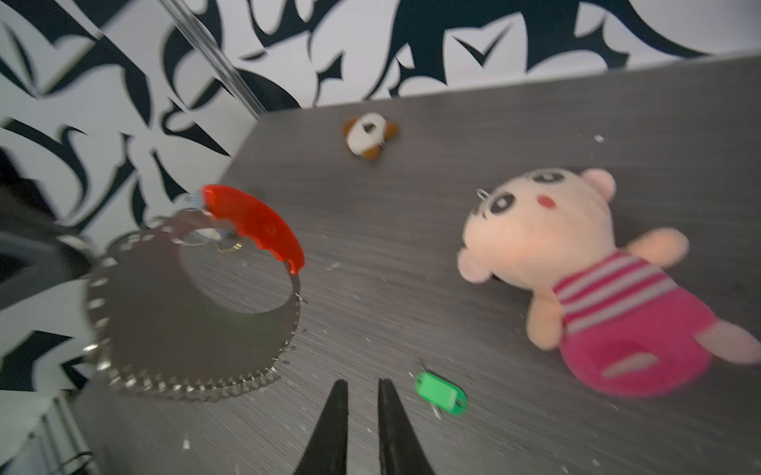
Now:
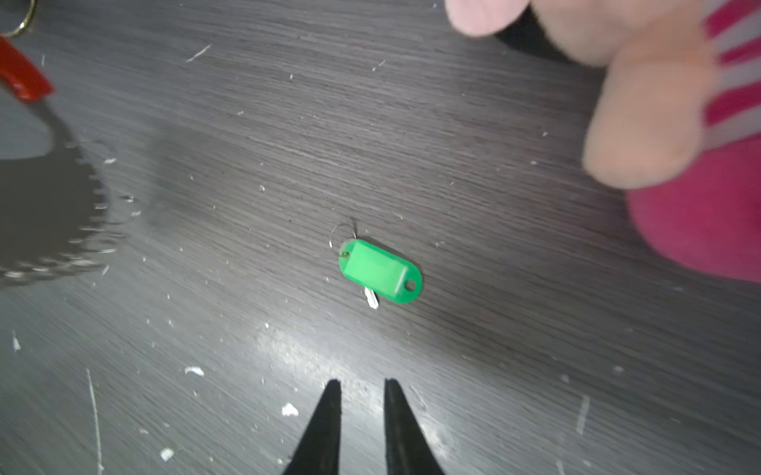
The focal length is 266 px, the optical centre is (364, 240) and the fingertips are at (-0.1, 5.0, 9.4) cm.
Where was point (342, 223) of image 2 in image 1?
[415, 361]
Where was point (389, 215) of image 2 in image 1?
[443, 358]
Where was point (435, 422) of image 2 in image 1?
out of view
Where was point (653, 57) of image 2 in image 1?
[542, 296]
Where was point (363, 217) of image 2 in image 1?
[427, 358]
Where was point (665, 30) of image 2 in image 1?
[541, 288]
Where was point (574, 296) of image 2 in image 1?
[558, 412]
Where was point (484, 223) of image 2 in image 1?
[497, 364]
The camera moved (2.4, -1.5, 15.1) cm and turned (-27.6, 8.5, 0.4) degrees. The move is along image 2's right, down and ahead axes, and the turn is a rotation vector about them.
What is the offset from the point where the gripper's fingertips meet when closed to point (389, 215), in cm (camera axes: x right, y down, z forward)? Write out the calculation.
Match in image 1: (443, 358)
Lens distortion: small
With the camera's turn undone = (443, 358) rotated by (27.6, -8.5, -0.4) degrees = (397, 221)
Disparity in x = 397 - 389 = 8 px, too small to triangulate
Estimated depth ≈ 15.3 cm
Right of the camera = (x - centre x) · depth / focal length = (389 - 364) · 15.3 / 266 = 1.4 cm
Down from the camera = (y - centre y) · depth / focal length = (215 - 240) · 15.3 / 266 = -1.4 cm
Offset = (right, down, depth) - fingertips = (1.4, -1.4, 15.3) - (-0.1, 5.0, 9.4) = (1.5, -6.4, 5.9) cm
Between the fingers? no
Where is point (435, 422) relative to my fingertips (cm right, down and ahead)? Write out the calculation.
Match in image 1: out of view, so can't triangulate
Estimated depth ≈ 14.0 cm
Right of the camera ≈ 3.8 cm
Down from the camera ≈ 9.0 cm
Offset = (right, down, depth) - fingertips = (3.8, 9.0, 14.0) - (-0.1, 5.0, 9.4) = (3.9, 4.0, 4.6) cm
Between the fingers? no
